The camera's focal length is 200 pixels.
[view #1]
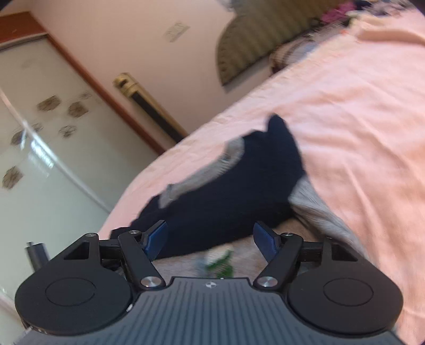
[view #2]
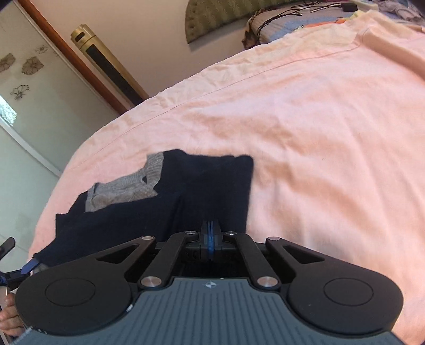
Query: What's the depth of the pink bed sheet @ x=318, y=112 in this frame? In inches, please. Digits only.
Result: 6.9
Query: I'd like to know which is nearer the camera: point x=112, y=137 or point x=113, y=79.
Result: point x=112, y=137
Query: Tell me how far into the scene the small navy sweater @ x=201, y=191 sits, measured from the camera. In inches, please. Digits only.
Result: 7.0
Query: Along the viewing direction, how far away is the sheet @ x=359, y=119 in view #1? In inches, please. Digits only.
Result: 6.1
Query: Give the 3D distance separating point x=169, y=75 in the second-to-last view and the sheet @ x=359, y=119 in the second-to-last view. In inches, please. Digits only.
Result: 53.1
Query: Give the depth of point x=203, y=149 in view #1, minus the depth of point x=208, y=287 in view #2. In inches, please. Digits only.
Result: 15.4
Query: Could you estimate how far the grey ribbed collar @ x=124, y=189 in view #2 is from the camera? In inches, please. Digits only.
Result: 10.9
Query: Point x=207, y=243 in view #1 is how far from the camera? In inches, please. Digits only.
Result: 7.8
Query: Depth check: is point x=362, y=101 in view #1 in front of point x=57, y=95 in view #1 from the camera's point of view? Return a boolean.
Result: true
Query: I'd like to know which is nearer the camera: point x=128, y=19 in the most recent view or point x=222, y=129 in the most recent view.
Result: point x=222, y=129 in the most recent view
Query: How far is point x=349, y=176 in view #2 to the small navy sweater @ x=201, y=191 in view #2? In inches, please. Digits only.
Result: 5.0
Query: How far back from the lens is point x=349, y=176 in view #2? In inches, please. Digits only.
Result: 4.9
